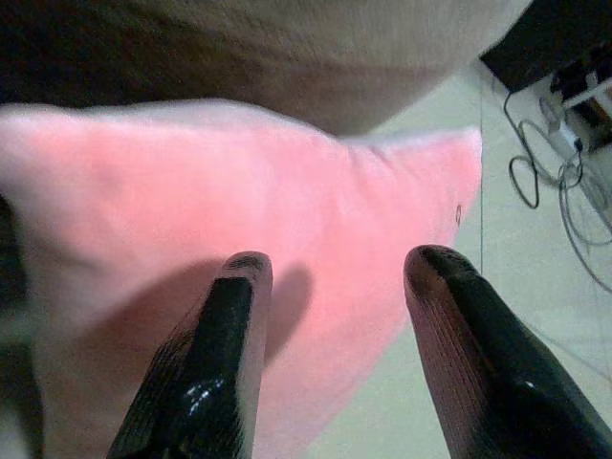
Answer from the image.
Determine whether the surface at (561, 371) is positioned at a distance of less than 8 cm from the camera. (Y/N)
=> Y
Determine whether the surface at (284, 155) is positioned at a distance of less than 27 cm from the camera. (Y/N)
=> Y
Determine whether the surface at (93, 190) is positioned at a distance of less than 20 cm from the camera. (Y/N)
=> Y
